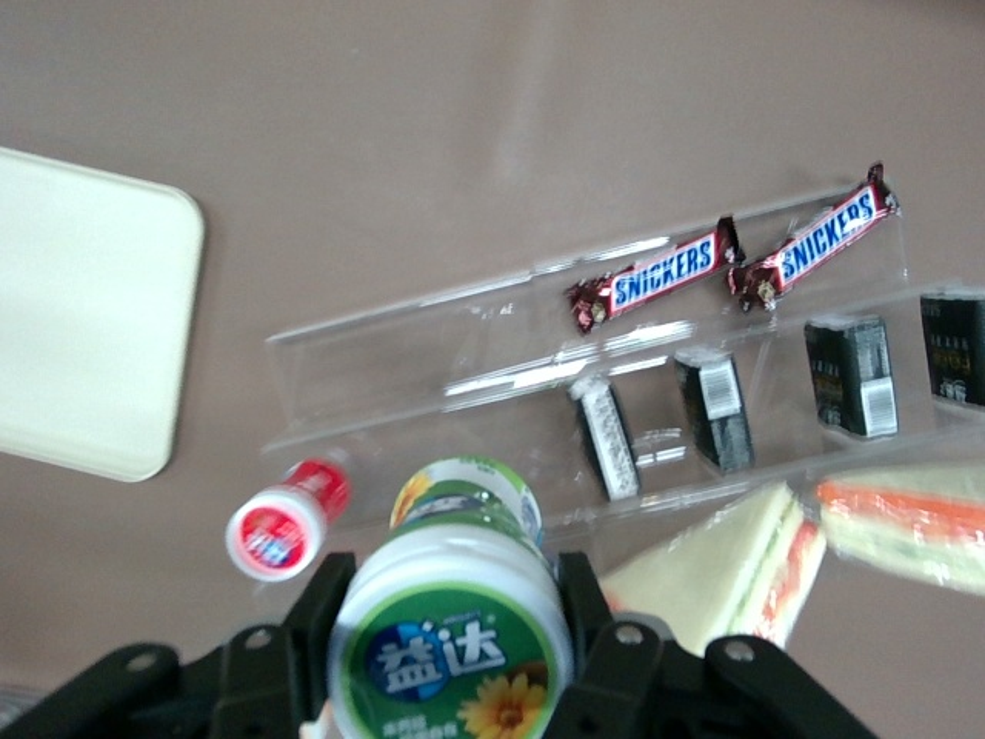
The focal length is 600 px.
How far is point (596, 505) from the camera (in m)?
0.524
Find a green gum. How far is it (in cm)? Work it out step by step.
Pixel: (450, 658)
Endpoints: (345, 598), (559, 598)
Size in pixels = 559 − 345 = 214 px
Real size ≈ 4.5 cm
Distance = focal length × real size ÷ size in pixels = 600 × 4.5 ÷ 214 = 12.6 cm
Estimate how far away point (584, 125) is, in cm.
48.7
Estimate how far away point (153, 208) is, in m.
0.511
